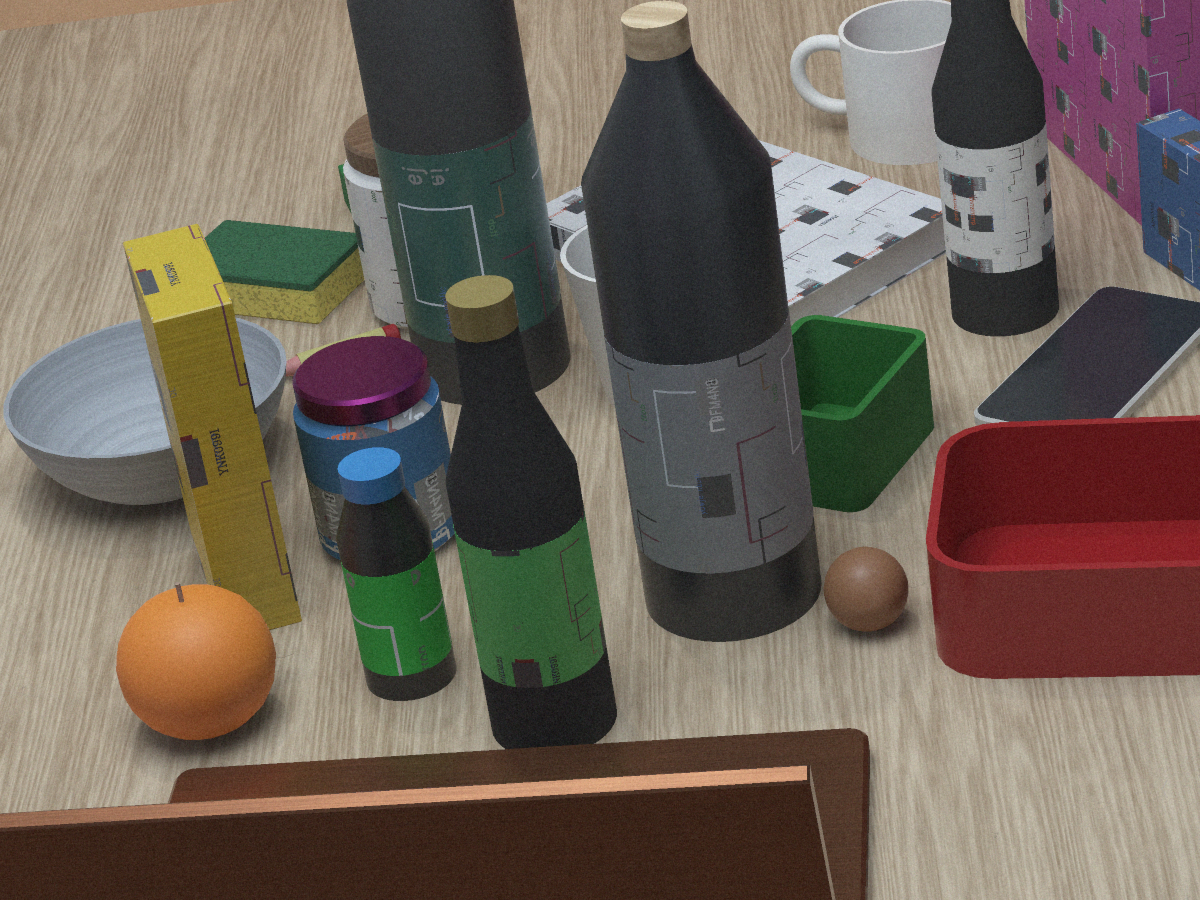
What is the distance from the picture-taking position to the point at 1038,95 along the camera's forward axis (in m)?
1.73

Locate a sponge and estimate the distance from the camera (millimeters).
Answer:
(285, 269), 1914 millimeters

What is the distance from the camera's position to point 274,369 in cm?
177.9

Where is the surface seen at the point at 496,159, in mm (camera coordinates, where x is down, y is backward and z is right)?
(-156, -1731, -55)

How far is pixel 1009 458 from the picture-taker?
1.60 metres

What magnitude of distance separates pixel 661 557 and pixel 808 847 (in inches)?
15.89

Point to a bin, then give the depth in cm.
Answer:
(878,423), 164.8 cm

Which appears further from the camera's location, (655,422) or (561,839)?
(655,422)

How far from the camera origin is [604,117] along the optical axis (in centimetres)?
210.6

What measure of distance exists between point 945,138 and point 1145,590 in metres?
0.36

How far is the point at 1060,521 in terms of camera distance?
1.61 metres

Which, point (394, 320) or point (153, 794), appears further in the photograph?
point (394, 320)

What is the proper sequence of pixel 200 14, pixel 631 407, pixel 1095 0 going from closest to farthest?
pixel 631 407 → pixel 1095 0 → pixel 200 14

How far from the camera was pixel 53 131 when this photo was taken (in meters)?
2.21

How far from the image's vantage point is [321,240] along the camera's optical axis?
76.39 inches

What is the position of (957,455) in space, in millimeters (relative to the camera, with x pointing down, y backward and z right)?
(3, -1585, 175)

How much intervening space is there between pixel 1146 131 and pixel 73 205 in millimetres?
714

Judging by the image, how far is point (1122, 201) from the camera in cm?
189.4

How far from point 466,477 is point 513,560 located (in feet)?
0.14
